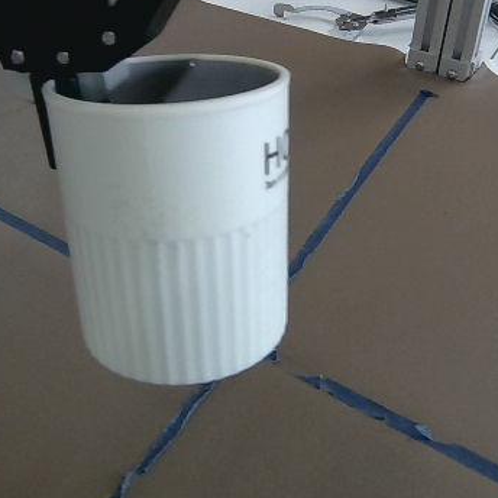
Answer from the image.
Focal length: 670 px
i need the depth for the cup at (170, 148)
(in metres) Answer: 0.190 m
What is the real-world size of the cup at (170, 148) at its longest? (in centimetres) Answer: 11.2 cm
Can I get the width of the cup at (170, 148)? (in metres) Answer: 0.071 m
